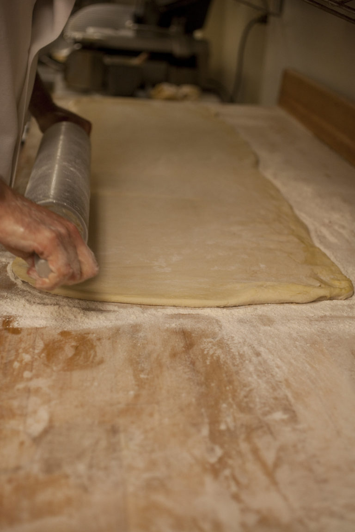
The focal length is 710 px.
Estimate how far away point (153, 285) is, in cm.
112.6
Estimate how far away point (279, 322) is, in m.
1.097
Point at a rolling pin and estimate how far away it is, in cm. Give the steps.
Position in the image: (63, 178)
Edges: (46, 276), (66, 122)
Span in the image = √((66 - 46)² + (276 - 122)²) = 155 px
Physical span ≈ 26.1 cm
Distance = focal length · physical span / span in the image = 710 · 26.1 / 155 = 119.6 cm
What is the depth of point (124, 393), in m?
0.971
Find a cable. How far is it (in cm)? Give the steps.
Position in the image: (241, 55)
Edges: (230, 101), (256, 16)
Span in the image = √((256 - 230)² + (101 - 16)²) = 89 px
Physical span ≈ 33.8 cm
Distance = focal length · physical span / span in the image = 710 · 33.8 / 89 = 269.6 cm
